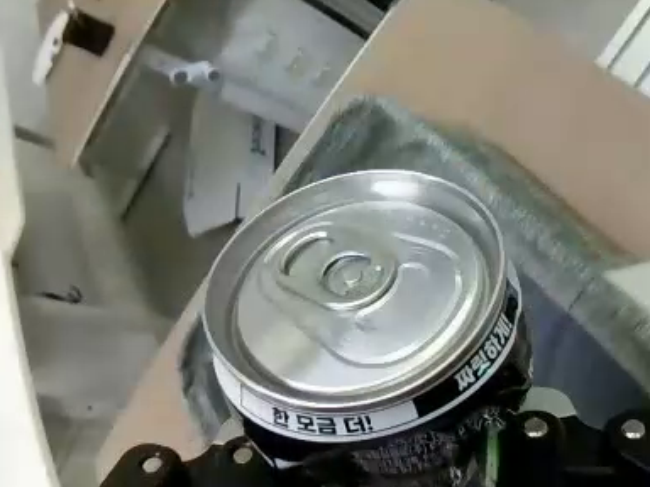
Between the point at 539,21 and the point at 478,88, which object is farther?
the point at 539,21

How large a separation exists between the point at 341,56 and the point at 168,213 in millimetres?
991

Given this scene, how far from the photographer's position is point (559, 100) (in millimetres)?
323

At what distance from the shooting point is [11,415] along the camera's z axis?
0.844 m

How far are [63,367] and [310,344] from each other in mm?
1480

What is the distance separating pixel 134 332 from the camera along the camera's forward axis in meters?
1.659

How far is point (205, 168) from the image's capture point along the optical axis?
1.956 m

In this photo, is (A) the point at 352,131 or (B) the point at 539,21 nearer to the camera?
(A) the point at 352,131

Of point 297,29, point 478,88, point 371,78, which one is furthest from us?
point 297,29

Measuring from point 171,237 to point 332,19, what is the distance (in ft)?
3.383

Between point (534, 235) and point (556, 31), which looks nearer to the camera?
point (534, 235)

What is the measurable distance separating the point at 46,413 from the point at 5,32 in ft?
7.070

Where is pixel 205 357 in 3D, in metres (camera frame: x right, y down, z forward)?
(-0.077, 0.073, 0.386)

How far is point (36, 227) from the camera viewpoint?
2205mm

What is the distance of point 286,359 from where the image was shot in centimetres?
10.3

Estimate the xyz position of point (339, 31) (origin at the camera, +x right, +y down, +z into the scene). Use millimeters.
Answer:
(32, -544, 1514)

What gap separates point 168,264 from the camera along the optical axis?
213.9 cm

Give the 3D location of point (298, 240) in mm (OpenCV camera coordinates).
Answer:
(-5, 0, 120)

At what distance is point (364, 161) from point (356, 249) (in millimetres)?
245

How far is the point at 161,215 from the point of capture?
7.398ft

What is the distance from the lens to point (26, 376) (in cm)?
84.0

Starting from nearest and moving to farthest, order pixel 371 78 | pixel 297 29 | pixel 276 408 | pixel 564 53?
pixel 276 408 → pixel 564 53 → pixel 371 78 → pixel 297 29
